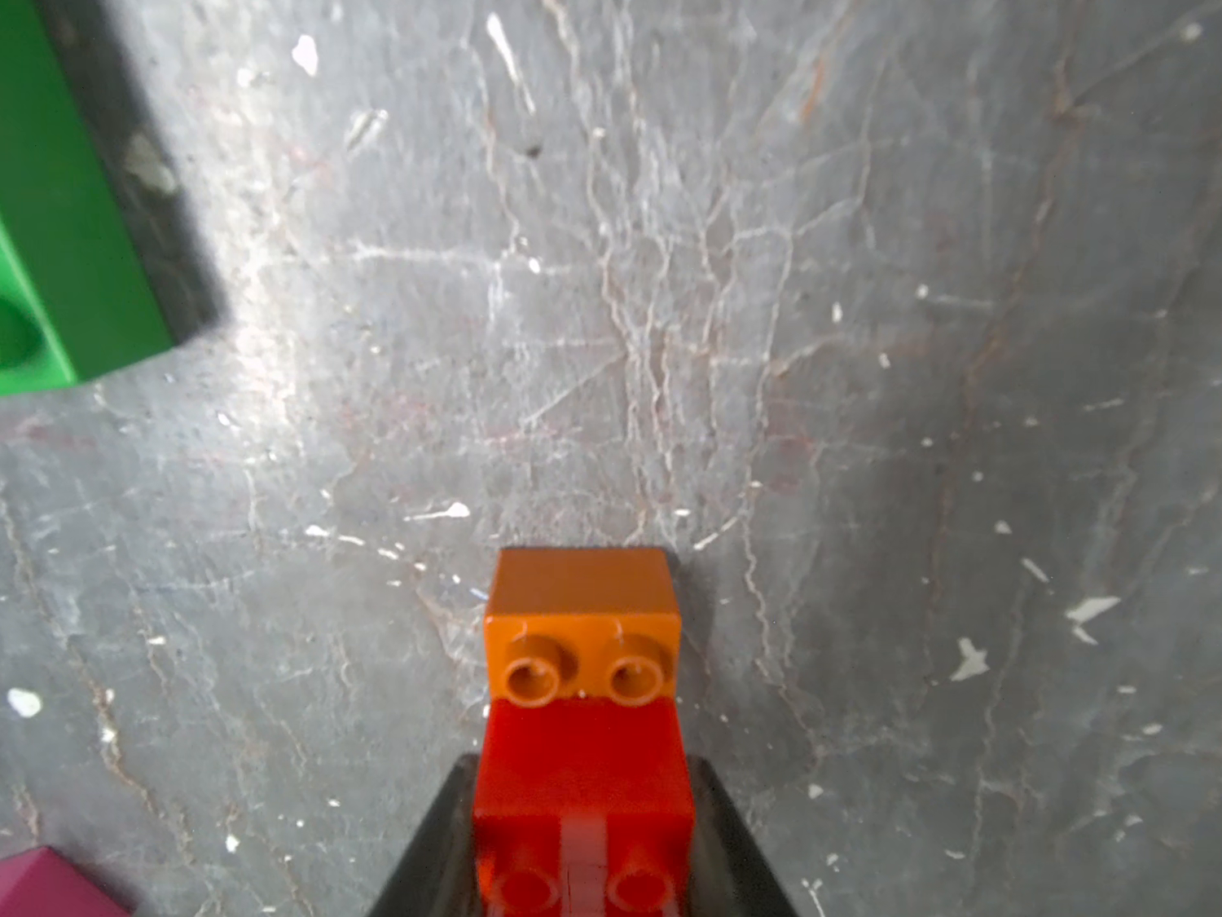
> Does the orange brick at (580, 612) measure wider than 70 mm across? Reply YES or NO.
NO
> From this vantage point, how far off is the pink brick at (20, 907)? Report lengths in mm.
That's 129 mm.
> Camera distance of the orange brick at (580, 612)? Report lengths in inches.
3.5 in.
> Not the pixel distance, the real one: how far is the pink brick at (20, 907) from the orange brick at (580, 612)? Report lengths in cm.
Close to 15.7 cm.
